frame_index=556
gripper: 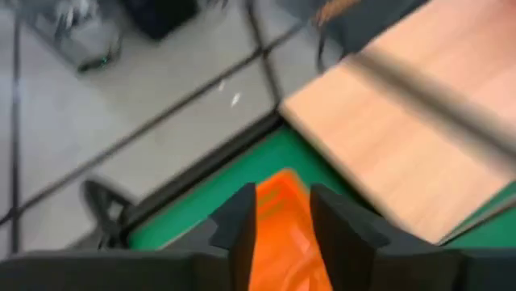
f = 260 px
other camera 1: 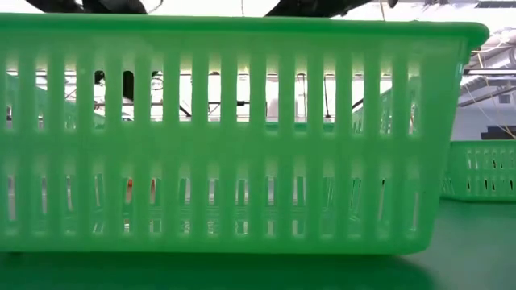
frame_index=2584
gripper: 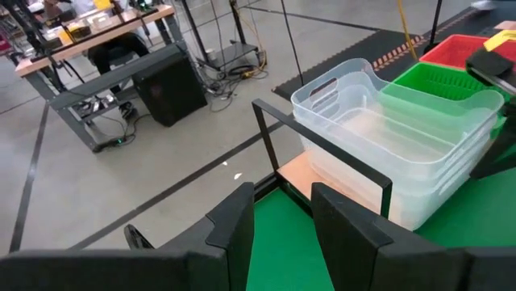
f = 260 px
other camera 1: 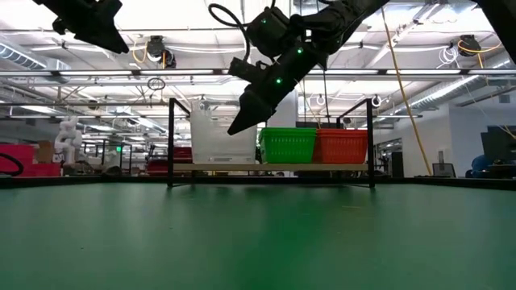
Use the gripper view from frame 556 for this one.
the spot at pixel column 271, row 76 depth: 1.65 m
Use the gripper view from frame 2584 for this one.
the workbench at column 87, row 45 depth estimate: 2.17 m
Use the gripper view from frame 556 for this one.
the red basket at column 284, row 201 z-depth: 0.26 m
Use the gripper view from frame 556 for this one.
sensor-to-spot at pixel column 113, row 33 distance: 2.46 m
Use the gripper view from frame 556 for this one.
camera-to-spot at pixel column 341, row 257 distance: 0.07 m
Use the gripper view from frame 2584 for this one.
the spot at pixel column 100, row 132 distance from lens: 2.77 m
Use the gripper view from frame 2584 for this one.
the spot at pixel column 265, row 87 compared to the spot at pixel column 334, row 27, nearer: the spot at pixel column 265, row 87
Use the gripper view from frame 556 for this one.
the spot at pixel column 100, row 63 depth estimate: 2.30 m
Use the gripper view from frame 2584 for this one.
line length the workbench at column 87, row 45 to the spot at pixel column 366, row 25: 2.91 m
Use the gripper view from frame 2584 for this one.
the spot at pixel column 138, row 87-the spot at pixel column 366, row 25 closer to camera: the spot at pixel column 138, row 87
